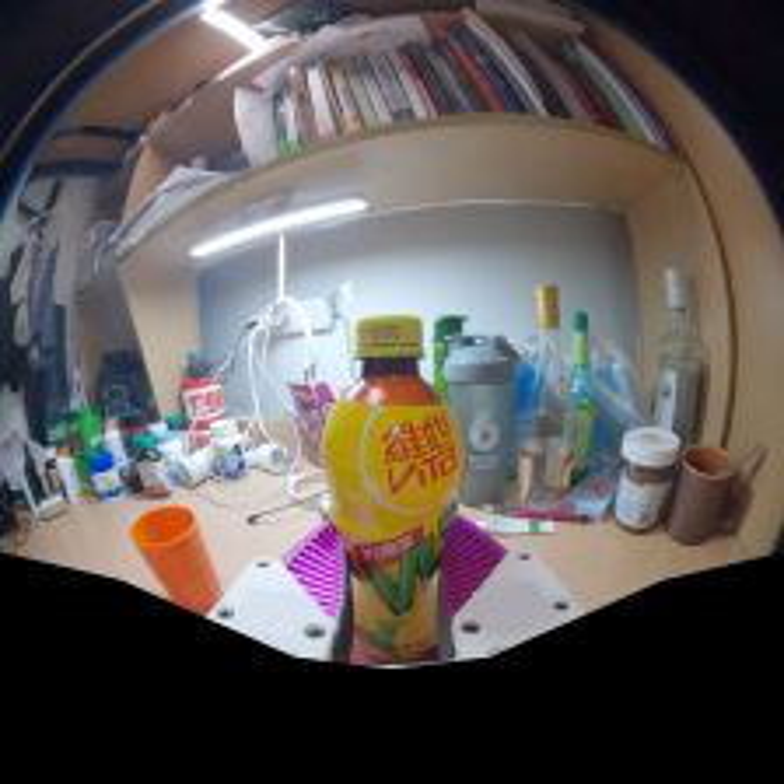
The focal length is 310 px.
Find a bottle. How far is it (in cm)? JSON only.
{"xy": [393, 481], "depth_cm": 9.0}
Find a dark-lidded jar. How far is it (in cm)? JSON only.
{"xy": [645, 477], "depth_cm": 23.7}
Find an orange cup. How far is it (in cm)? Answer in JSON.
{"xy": [176, 554], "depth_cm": 16.9}
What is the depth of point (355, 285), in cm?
67.4
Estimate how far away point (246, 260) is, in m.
0.736
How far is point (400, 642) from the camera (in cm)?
10.8
